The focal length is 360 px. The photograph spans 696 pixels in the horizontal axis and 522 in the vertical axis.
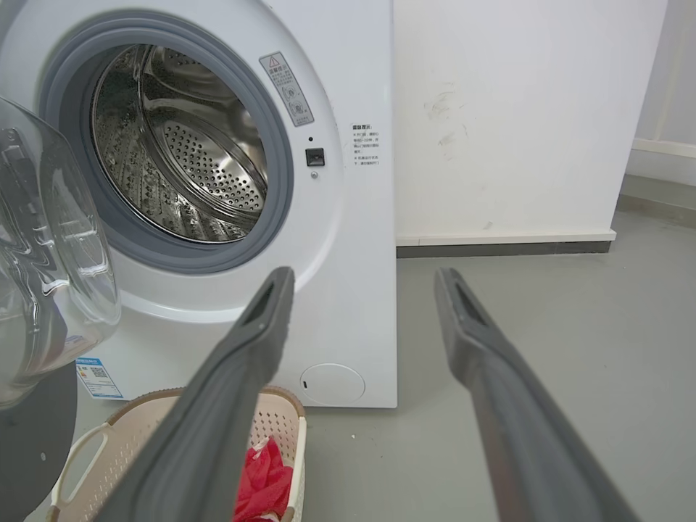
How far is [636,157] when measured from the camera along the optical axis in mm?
1369

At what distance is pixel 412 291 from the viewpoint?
100.9 centimetres

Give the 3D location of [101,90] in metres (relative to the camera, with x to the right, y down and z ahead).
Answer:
(-0.352, -0.244, 0.508)

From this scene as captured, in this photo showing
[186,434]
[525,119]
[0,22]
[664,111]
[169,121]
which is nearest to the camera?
[186,434]

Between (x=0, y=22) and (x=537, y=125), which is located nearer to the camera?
(x=0, y=22)

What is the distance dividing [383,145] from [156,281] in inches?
16.34

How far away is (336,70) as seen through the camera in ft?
1.247

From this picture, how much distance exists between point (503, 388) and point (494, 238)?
1105mm

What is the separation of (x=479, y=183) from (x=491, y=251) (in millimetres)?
226

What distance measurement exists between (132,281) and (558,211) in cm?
107.9

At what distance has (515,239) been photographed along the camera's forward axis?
1.084 metres

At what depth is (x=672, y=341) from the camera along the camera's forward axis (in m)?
0.760

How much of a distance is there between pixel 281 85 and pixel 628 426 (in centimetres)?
77.7

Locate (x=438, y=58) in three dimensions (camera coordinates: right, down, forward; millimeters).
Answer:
(224, -503, 878)

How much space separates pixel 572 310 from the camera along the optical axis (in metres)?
0.881

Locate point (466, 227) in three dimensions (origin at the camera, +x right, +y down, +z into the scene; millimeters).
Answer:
(360, -103, 1093)

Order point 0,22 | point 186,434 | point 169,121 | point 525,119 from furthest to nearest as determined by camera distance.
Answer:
1. point 525,119
2. point 169,121
3. point 0,22
4. point 186,434

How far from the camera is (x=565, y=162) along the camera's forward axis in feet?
3.171

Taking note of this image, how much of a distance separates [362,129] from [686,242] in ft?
4.197

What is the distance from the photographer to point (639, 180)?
1.413m

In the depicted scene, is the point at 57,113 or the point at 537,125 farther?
the point at 537,125

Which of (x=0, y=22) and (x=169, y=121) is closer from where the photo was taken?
(x=0, y=22)

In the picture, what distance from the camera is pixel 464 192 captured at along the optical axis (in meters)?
1.039
